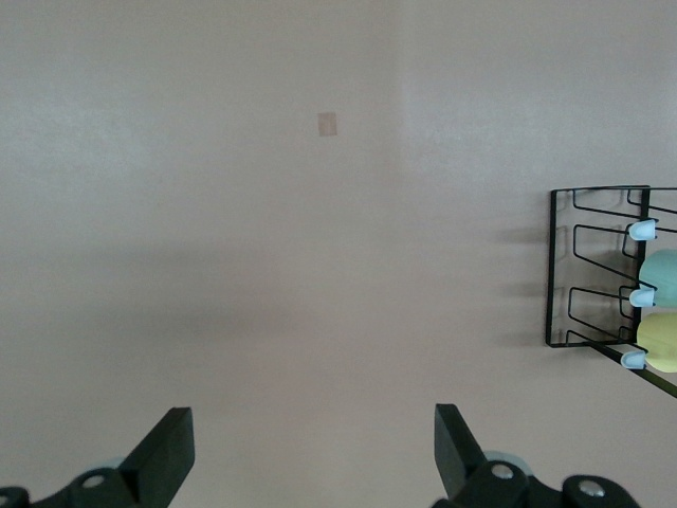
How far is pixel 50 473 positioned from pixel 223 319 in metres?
0.369

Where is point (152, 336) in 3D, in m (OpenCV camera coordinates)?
(-0.271, 0.111, 0.585)

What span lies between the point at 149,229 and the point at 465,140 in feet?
1.456

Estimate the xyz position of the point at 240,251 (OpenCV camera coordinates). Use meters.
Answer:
(-0.139, -0.010, 0.565)

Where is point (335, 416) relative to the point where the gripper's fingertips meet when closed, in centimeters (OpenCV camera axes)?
(0.1, 17.3, 44.6)

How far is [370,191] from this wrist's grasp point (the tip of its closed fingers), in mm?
421

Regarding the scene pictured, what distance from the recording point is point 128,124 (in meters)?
0.534

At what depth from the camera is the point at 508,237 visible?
22.33 inches

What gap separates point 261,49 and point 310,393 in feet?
1.562

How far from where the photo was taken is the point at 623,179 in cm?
55.6

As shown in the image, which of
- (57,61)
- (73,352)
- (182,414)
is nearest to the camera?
(182,414)

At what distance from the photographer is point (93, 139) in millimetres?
537

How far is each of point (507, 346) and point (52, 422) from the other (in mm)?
683

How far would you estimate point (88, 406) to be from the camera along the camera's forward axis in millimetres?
602

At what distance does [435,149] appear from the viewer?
54.5cm

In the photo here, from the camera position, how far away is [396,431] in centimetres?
61.5

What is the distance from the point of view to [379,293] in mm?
579

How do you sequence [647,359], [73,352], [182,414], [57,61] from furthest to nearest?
[73,352] > [57,61] > [647,359] > [182,414]

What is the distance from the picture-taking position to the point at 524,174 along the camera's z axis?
21.75 inches

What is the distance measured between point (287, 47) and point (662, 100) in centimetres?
49.8

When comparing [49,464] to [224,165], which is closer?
[224,165]

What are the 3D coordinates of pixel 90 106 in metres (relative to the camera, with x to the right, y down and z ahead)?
(-0.328, -0.198, 0.529)

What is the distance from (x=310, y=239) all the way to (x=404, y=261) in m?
0.134

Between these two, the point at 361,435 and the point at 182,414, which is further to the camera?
the point at 361,435

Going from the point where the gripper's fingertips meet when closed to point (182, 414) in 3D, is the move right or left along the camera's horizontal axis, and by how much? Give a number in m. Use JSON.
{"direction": "left", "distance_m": 0.045}

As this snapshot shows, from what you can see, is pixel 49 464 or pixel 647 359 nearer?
pixel 647 359

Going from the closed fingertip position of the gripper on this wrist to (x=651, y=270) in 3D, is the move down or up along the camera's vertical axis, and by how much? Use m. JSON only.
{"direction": "up", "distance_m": 0.050}
